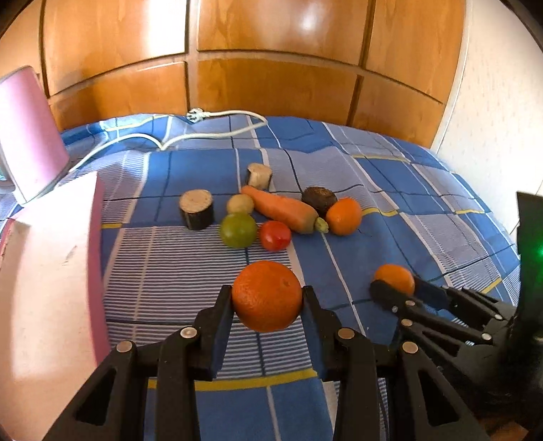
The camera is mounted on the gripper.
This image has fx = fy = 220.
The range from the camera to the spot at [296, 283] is 11 cm.
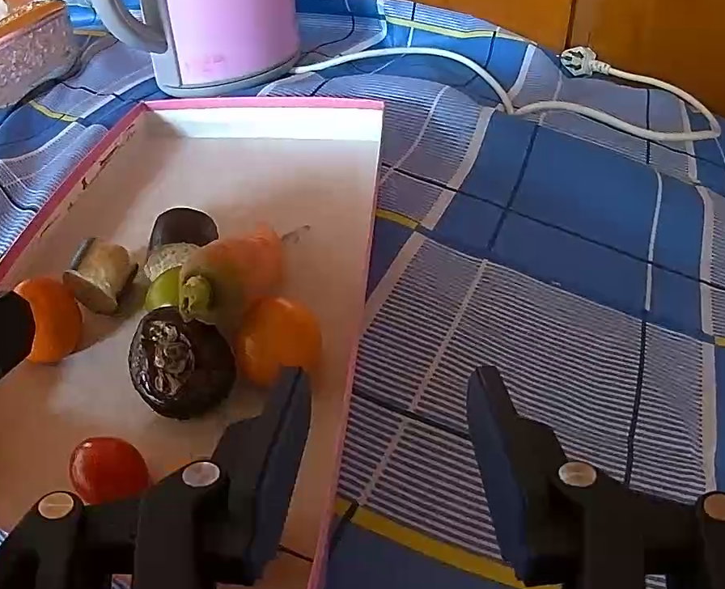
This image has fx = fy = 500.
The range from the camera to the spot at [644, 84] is 40 cm.
